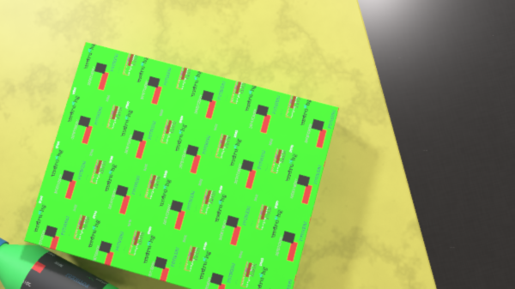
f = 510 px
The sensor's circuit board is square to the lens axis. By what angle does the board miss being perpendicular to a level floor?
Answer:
85°
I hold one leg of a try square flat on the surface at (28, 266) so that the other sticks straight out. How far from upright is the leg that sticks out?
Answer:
28°
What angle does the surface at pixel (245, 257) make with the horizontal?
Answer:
0°
